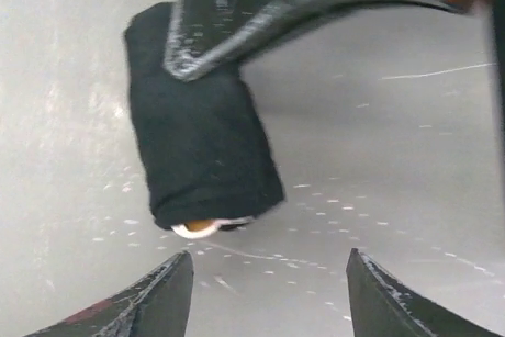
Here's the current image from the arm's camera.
Operator: How far forward until the jaws are level with the underwear in mm?
Robot: About 52 mm
Operator: You're trying to reach the underwear. Move left or right?
Robot: Left
